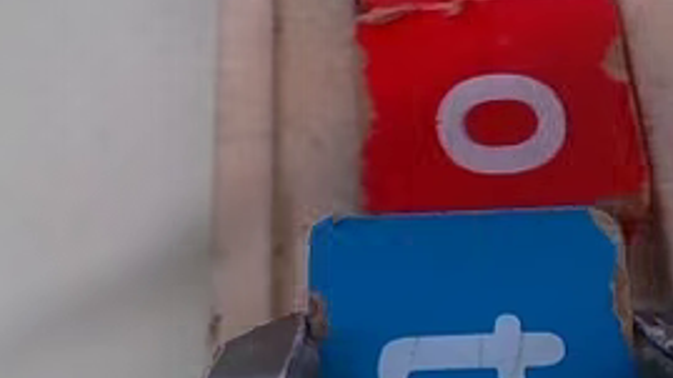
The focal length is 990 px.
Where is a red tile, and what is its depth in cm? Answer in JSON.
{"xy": [501, 96], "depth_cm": 11.3}
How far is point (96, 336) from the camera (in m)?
0.116
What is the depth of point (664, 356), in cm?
8.5
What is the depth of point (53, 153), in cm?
12.7
